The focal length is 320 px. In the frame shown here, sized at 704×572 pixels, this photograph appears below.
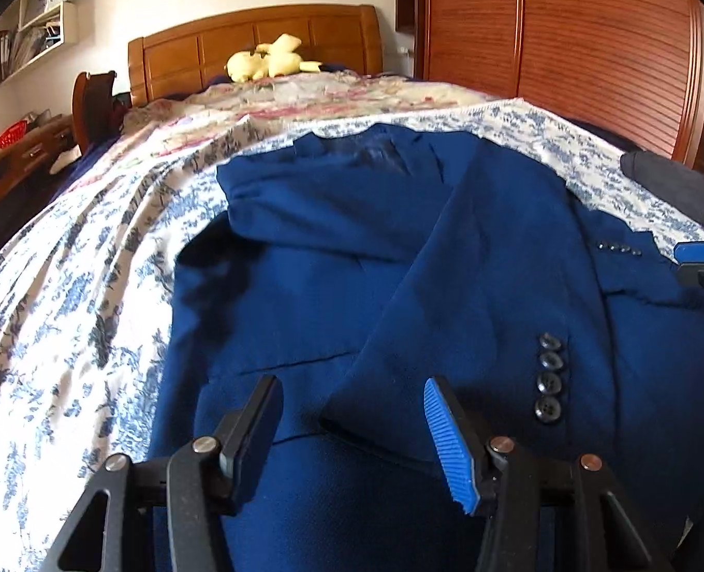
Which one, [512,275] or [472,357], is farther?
[512,275]

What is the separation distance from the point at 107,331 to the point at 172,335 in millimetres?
91

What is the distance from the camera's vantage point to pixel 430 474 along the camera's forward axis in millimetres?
103

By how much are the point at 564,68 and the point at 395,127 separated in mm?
770

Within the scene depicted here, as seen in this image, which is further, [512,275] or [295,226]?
[295,226]

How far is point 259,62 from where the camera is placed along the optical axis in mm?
1251

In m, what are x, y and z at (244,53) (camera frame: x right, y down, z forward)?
(-0.545, -1.190, 1.229)

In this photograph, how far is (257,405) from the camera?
9.1 cm

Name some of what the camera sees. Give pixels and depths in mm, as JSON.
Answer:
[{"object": "deep-blue woven suit jacket", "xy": [338, 267], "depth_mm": 219}]

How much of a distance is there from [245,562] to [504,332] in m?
0.160

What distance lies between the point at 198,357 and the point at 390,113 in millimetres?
755

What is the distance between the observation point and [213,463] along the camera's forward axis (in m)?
0.066

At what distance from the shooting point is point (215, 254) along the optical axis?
0.232 metres

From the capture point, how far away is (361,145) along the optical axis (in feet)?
1.536

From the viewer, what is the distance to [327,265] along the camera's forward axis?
0.222 meters

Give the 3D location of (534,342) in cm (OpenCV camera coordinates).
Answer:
(9.7, 2.9, 14.7)

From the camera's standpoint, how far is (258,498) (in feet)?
0.320

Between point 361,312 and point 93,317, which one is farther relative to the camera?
point 93,317
